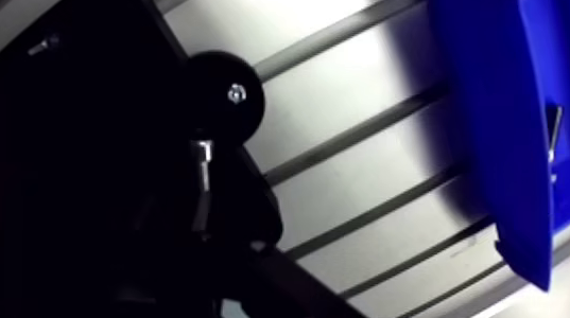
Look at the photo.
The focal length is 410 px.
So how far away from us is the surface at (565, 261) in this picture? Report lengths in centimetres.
25.8 centimetres.
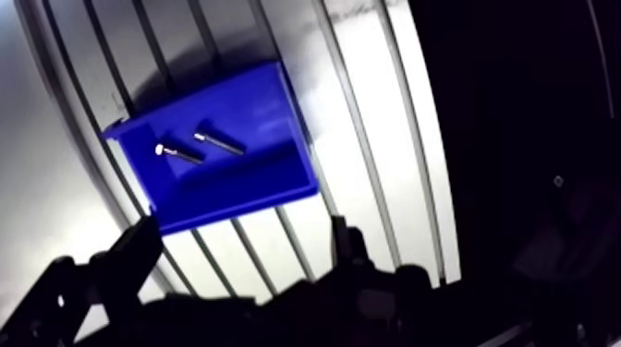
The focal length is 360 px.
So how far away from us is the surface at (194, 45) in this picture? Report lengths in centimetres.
28.5 centimetres.
